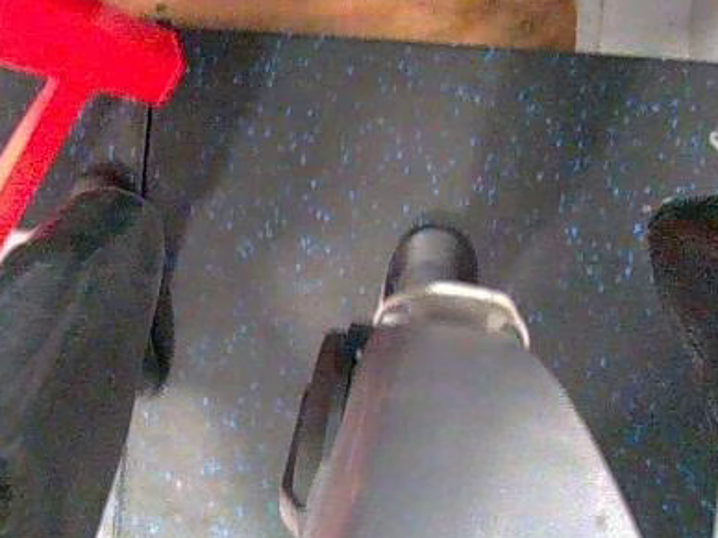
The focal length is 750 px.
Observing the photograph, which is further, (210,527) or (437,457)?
(210,527)

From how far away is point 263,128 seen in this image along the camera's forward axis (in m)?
0.626

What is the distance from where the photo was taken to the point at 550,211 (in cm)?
61.8

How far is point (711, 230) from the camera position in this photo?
92mm

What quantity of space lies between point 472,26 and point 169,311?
14.61 inches

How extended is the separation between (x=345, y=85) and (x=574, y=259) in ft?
0.770

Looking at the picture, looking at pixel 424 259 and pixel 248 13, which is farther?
pixel 248 13

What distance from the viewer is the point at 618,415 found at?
2.080 feet

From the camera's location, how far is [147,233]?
3.50 inches

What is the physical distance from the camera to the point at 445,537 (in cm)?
13.3

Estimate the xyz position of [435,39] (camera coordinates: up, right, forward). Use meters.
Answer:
(0.208, 0.069, 0.671)

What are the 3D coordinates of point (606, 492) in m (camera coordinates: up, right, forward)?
(-0.038, 0.042, 0.137)

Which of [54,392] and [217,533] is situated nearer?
[54,392]

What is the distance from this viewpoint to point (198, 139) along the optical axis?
63.1cm

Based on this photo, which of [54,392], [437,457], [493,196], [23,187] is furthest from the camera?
[493,196]

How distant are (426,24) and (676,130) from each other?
22.8cm

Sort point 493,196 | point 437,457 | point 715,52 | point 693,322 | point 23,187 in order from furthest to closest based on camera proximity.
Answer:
point 715,52, point 493,196, point 23,187, point 437,457, point 693,322

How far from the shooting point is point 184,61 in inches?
24.74

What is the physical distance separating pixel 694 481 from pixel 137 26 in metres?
0.575

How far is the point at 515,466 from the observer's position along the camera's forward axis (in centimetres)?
14.3

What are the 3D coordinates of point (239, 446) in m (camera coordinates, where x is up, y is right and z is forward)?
(-0.154, -0.104, 0.657)

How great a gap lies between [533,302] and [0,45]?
443 millimetres
